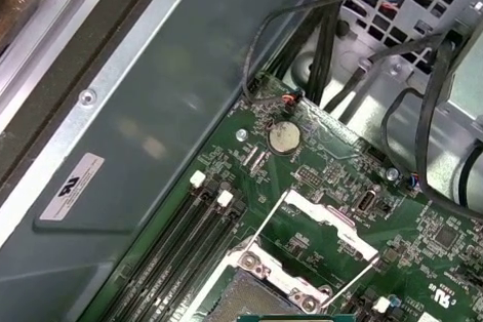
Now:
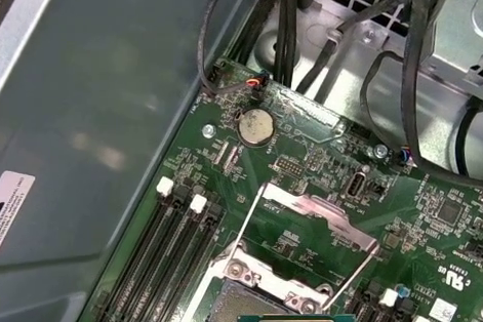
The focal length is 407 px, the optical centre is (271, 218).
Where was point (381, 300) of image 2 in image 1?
[375, 306]
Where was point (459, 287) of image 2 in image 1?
[445, 305]
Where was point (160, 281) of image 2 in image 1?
[180, 262]
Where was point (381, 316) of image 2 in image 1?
[373, 320]
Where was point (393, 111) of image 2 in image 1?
[408, 139]
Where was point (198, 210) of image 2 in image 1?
[224, 204]
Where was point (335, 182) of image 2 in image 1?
[348, 195]
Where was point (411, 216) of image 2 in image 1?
[411, 236]
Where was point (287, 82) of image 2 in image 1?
[317, 100]
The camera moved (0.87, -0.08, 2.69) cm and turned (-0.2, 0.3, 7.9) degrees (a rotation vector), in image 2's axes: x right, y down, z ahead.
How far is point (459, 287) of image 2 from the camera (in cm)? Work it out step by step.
Match in image 1: (445, 305)
Lens distortion: small
Without the rotation = (445, 305) rotated by (0.2, -0.3, -7.9) degrees = (453, 279)
Shift in y = 279 − 287 = -8 px, too small to triangulate
Depth by eye ≈ 23.4 cm
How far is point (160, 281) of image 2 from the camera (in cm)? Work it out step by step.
Match in image 1: (180, 262)
Lens distortion: small
Without the rotation = (180, 262) rotated by (0.2, -0.3, -7.9) degrees = (185, 273)
Shift in x = 185 − 160 = 25 px
Pixels from centre = 185 − 271 = -86 px
Depth = (focal length × move right − pixels from centre × move ahead) / shift = (407 × 0.87 − (-86) × 2.69) / 25 = (354.09 − (-231.34)) / 25 = 585.43 / 25 = 23.4 cm
